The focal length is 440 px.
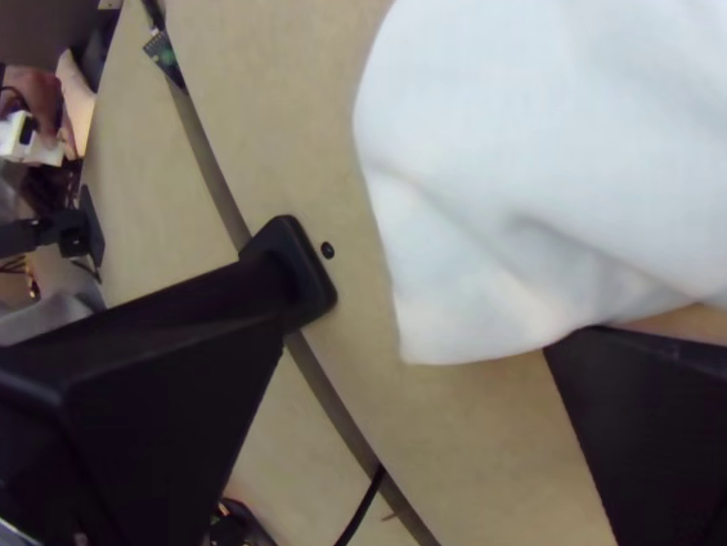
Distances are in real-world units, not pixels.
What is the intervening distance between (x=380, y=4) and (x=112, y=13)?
214.4cm

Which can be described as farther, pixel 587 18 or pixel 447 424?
pixel 447 424

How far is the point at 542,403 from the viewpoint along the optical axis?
0.451 ft

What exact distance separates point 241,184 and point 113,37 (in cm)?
22.5

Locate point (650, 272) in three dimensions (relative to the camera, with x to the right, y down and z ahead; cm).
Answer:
(6.4, 0.2, 8.5)

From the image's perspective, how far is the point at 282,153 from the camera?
17.9 centimetres

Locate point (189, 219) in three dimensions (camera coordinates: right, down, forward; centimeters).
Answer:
(-10.7, -3.0, 25.5)

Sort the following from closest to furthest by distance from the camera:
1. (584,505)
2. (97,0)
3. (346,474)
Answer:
(584,505) < (346,474) < (97,0)

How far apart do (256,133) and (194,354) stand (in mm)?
138

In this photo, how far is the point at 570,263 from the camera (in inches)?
3.42

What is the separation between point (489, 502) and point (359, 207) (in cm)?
13.7

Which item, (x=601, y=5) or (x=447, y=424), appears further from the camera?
(x=447, y=424)

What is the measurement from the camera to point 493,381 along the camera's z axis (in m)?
0.147

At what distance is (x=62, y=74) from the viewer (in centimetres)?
155.9

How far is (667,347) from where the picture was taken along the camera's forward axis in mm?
61

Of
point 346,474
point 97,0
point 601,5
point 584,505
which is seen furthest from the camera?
point 97,0

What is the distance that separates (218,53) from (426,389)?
0.593ft

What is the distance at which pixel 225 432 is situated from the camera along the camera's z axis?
83mm

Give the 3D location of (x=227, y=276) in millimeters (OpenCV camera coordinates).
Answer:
(-54, 2, 170)

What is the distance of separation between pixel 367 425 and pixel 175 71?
223 mm

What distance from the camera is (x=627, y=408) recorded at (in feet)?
0.223

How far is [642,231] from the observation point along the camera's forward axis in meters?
0.084

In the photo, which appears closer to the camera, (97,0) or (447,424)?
(447,424)
